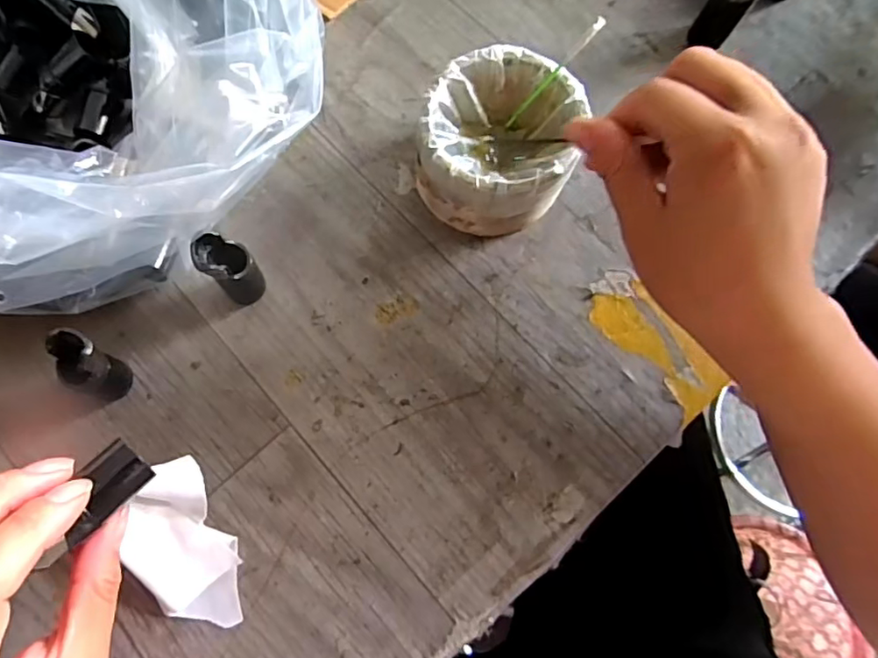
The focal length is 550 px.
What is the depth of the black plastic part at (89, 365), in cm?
27.4
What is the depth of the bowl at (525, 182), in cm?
30.0
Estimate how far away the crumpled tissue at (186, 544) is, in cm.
26.5
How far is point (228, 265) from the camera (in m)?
0.27
